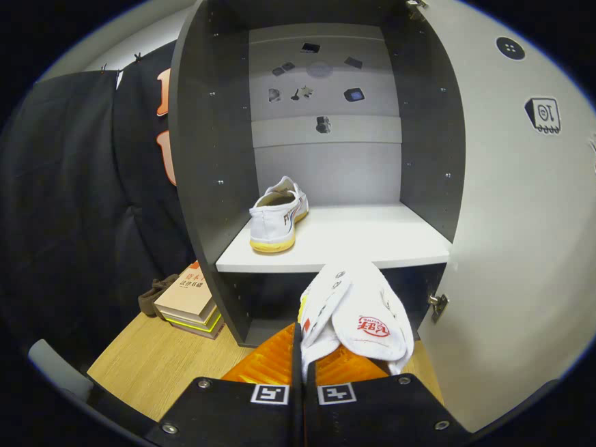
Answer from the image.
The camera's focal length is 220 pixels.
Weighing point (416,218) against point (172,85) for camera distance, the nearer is point (172,85).
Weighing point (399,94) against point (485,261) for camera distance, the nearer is point (485,261).
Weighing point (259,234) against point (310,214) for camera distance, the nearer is point (259,234).
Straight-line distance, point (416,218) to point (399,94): 14 inches.
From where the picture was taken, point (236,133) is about 16 inches away.
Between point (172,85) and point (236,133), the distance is 8 inches.
